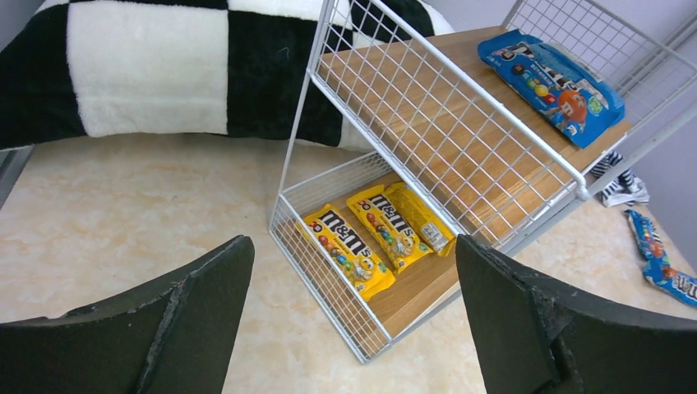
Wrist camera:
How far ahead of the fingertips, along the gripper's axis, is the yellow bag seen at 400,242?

About 17.2 cm along the axis.

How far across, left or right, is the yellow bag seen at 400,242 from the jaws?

Something like 6.0 cm right.

